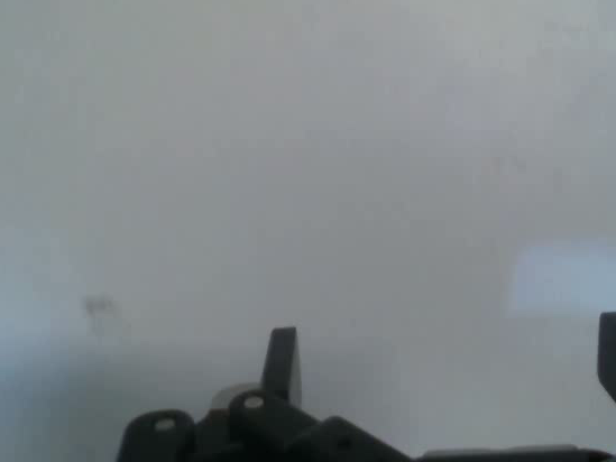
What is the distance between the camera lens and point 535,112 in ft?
1.073

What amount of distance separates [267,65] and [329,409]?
16.9cm

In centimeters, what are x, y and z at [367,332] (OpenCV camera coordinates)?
(2.9, 5.0, 33.2)

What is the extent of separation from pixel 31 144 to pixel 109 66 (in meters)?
0.051

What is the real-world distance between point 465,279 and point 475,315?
0.73 inches

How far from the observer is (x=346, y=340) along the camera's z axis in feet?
1.090

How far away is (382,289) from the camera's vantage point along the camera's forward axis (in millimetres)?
331

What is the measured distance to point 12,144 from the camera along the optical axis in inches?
12.58

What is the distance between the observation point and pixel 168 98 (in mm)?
320

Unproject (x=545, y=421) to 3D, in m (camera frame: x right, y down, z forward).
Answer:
(0.118, 0.095, 0.338)

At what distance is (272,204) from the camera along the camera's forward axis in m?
0.326

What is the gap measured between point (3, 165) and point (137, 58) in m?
0.079

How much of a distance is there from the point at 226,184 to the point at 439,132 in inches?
4.15

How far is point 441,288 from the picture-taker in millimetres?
332

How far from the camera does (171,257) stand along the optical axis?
0.326 meters

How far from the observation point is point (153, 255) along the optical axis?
326mm

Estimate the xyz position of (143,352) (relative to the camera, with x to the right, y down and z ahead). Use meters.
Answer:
(-0.079, 0.059, 0.329)

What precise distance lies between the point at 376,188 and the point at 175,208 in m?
0.097
